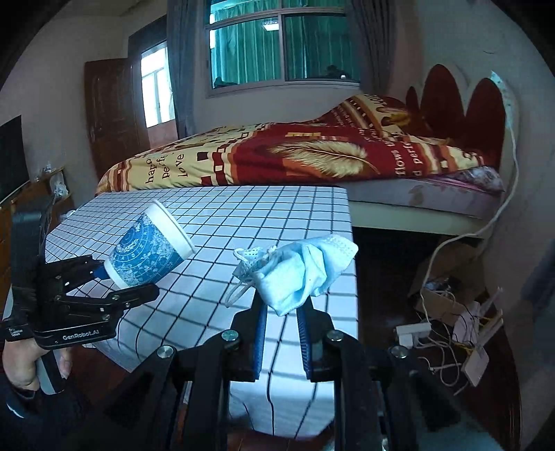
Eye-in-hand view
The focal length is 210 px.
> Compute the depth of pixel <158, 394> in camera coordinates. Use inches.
Around 1.7 inches.
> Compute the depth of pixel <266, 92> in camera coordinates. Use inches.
Around 68.0 inches.
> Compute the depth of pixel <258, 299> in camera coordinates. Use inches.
Around 4.2 inches.
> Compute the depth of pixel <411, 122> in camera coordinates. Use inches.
Around 40.1 inches.
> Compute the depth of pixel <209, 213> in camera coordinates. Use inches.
Around 19.5 inches.
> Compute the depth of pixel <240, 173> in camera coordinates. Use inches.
Around 25.8 inches.
